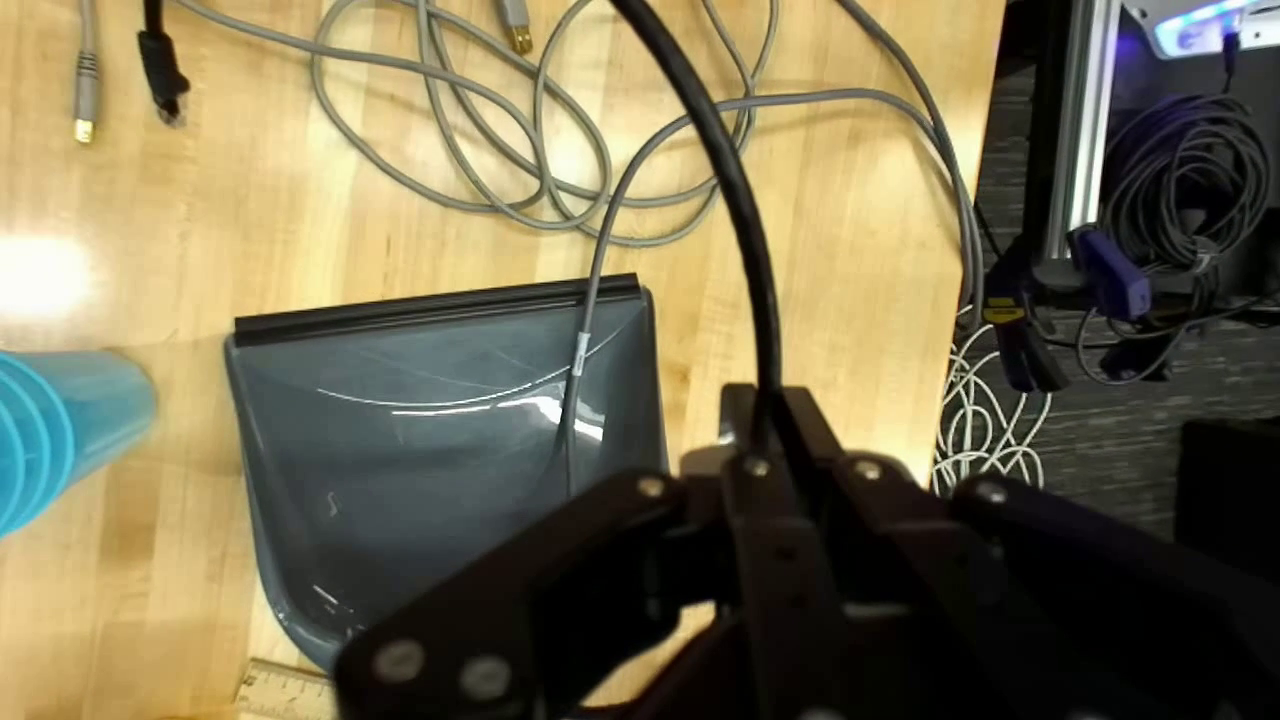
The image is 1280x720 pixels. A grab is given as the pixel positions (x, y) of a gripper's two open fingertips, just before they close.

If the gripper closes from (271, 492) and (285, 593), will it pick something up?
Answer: No

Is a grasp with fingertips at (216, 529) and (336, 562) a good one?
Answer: No

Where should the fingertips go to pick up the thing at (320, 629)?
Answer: [[220, 580], [331, 527]]

